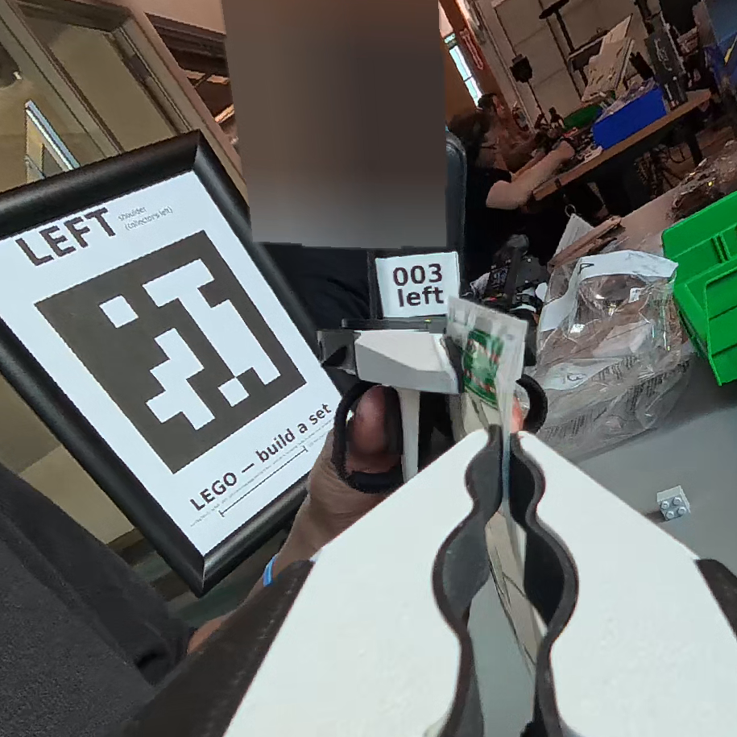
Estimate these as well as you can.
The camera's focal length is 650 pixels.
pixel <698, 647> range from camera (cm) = 7
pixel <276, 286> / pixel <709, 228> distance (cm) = 40
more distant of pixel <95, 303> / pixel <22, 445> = pixel <22, 445>
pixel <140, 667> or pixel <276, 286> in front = pixel <140, 667>
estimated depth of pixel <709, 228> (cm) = 58
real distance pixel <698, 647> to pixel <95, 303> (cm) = 56
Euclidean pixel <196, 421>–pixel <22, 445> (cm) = 225
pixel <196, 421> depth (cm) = 59
